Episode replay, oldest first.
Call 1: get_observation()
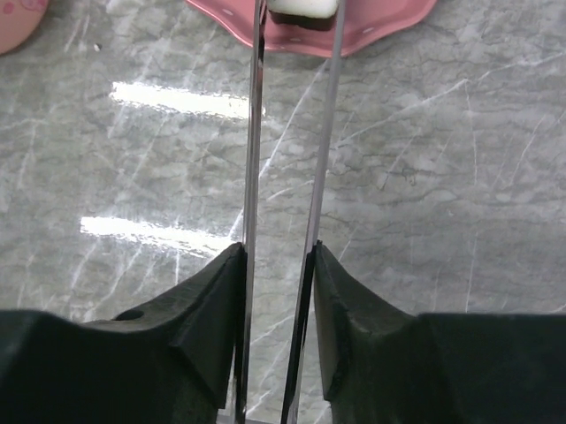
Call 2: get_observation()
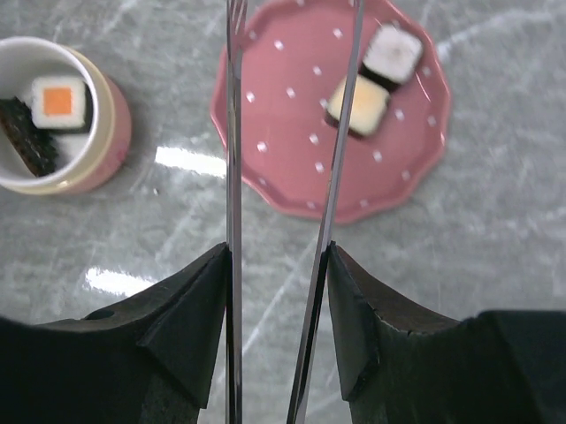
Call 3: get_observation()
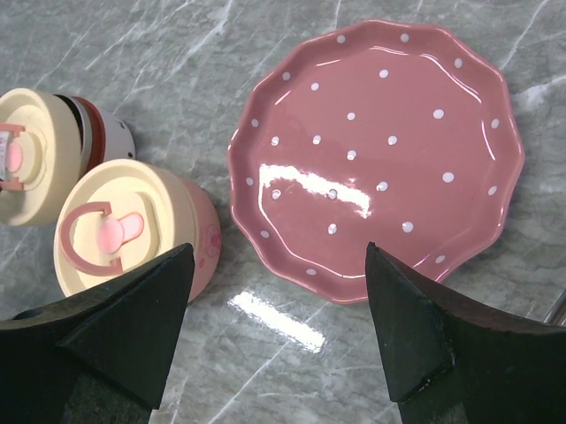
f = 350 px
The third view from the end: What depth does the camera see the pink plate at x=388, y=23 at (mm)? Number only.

203

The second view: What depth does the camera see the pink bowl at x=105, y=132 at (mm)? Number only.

256

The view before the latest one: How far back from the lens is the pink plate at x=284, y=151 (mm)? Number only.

297

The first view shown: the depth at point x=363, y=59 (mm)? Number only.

225

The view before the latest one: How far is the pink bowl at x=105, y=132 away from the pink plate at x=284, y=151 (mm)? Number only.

138

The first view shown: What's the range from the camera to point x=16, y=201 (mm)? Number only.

250

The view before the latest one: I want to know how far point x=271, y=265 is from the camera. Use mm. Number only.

303

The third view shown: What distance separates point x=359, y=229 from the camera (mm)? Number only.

239

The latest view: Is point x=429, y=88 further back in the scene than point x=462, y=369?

Yes.

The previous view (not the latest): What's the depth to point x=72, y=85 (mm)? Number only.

269

